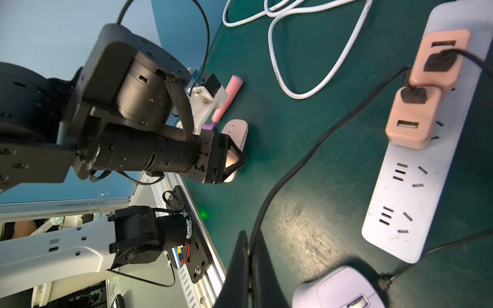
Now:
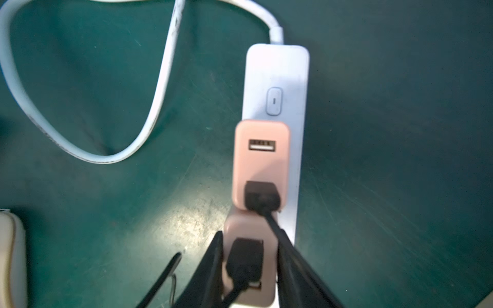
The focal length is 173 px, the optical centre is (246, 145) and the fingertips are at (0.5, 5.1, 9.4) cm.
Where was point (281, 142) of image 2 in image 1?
[461, 39]
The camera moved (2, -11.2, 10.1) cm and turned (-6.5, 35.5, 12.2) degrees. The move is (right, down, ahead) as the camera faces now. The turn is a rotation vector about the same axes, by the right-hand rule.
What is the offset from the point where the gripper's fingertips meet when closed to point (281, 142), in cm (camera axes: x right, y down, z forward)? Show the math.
Match in image 1: (461, 39)
Lens distortion: small, but non-square pixels can throw off triangulation
Depth ≈ 8.0 cm
Right of the camera = (x − centre x) × depth / focal length = (281 − 246) × 8.0 / 173 = 1.6 cm
Down from the camera = (y − centre y) × depth / focal length = (142 − 145) × 8.0 / 173 = -0.1 cm
Offset = (right, down, depth) − fingertips = (1.6, -0.1, 8.0) − (0.5, 5.1, 9.4) = (1.1, -5.2, -1.4) cm
Between the fingers? no
